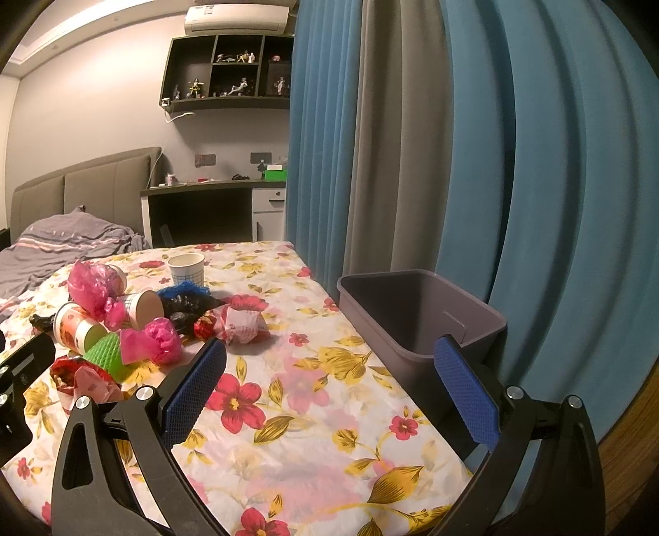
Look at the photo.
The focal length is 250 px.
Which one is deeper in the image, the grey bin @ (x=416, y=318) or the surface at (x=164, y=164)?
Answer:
surface at (x=164, y=164)
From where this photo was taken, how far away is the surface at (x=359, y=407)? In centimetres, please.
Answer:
24.1
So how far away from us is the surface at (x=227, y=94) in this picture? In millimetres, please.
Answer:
1434
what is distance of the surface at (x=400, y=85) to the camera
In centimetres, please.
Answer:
47.5
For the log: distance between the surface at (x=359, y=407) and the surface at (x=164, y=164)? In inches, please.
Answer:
85.1
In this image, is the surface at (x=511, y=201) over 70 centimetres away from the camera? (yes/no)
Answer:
no
